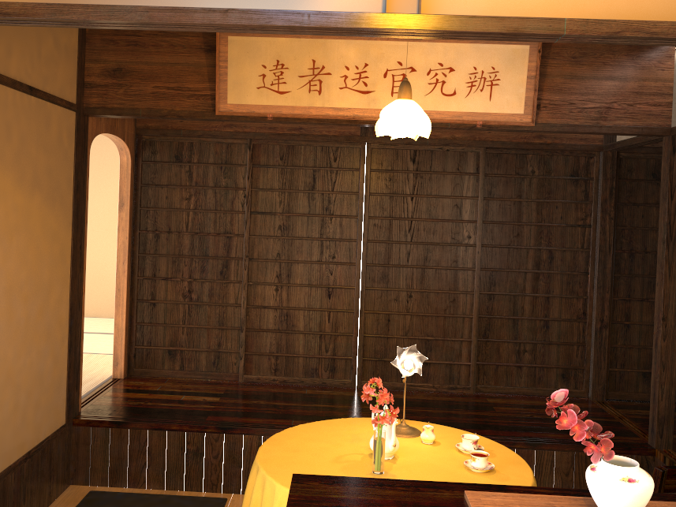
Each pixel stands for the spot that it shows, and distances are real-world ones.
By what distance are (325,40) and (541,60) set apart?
4.54ft

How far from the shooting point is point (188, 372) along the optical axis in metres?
5.81

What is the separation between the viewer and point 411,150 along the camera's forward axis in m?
5.66

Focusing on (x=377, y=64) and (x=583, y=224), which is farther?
(x=583, y=224)

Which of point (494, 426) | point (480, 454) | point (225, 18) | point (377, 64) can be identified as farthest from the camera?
point (494, 426)

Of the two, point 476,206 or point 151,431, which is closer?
point 151,431

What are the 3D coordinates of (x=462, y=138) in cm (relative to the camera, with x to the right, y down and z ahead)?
(100, -93, 563)

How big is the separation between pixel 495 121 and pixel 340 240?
1747 millimetres

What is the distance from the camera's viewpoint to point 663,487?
8.91ft

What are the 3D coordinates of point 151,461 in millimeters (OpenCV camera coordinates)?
(-1224, 1366, 4622)

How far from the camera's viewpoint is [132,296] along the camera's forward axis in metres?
5.77

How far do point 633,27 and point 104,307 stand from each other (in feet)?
25.3

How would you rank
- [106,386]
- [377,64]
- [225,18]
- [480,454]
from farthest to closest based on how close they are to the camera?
[106,386] → [377,64] → [480,454] → [225,18]

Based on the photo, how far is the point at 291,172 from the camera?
224 inches

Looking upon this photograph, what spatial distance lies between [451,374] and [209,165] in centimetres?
262

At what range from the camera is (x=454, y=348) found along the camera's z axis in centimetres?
576

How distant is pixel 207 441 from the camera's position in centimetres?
461

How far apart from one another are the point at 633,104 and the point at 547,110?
0.54m

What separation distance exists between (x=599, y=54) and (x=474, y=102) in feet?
2.81

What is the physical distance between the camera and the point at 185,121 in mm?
5640

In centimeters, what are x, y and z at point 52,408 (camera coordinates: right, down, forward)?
(-175, 95, 429)

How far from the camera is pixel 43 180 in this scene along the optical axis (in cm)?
397

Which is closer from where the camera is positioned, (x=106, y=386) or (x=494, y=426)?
(x=494, y=426)
